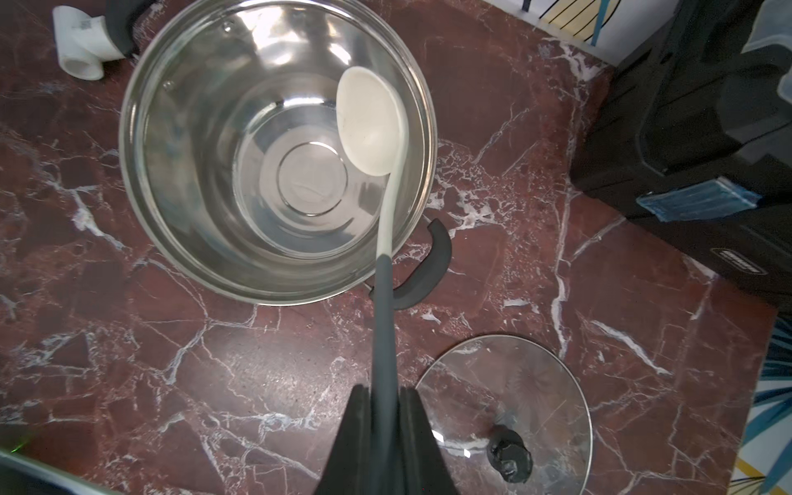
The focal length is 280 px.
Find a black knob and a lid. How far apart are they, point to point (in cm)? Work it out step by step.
Black knob: at (510, 459), depth ≈ 30.4 cm
Lid: at (501, 396), depth ≈ 35.4 cm
Difference in the image plane ≈ 4.1 cm
Depth difference = 35.4 - 30.4 = 5.0 cm
Distance = sqrt(difference in the image plane^2 + depth difference^2) = sqrt(4.1^2 + 5.0^2) = 6.5 cm
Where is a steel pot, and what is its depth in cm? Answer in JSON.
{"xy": [257, 207], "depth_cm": 34.0}
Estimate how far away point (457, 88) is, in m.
0.371
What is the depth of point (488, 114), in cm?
37.2
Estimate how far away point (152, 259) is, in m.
0.332
